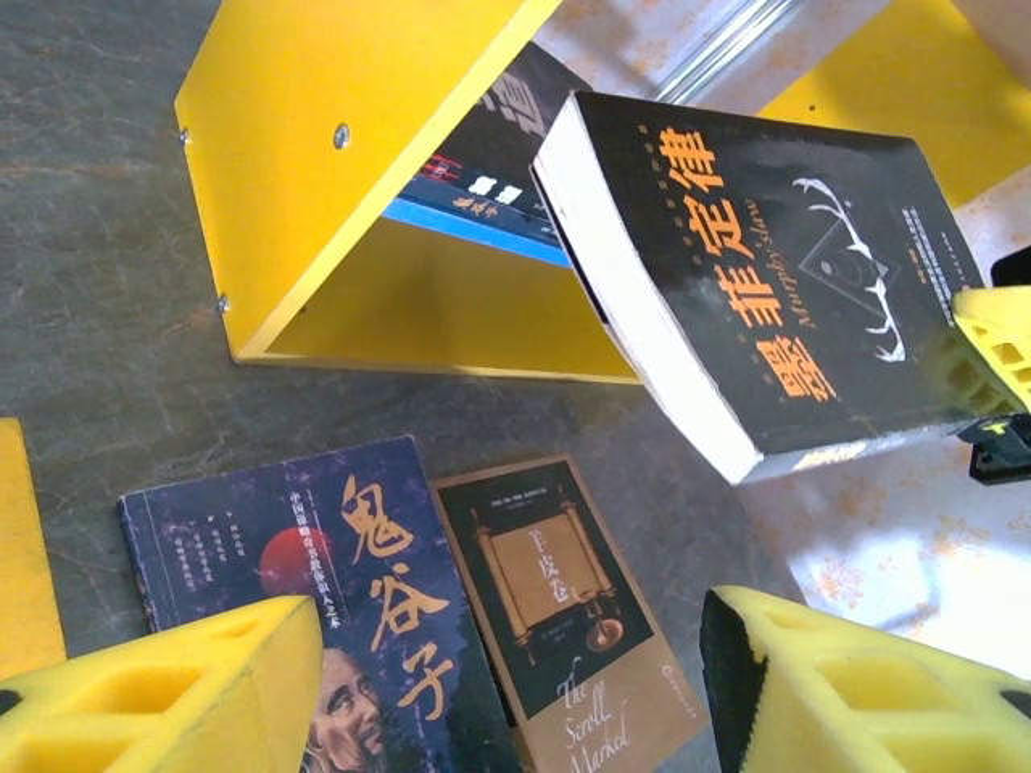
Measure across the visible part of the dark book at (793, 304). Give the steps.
True size: about 14.7 cm
Endpoints: (699, 110), (865, 453)
Apparent size = sqrt((865 - 699)^2 + (453 - 110)^2) = 381 px
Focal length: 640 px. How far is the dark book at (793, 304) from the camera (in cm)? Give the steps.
Depth = focal length * true size / apparent size = 640 * 14.7 / 381 = 24.7 cm
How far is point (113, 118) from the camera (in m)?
0.375
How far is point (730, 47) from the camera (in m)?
0.775
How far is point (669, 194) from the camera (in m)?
0.225
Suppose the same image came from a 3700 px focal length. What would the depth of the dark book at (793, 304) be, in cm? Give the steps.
Depth = focal length * true size / apparent size = 3700 * 14.7 / 381 = 142.8 cm
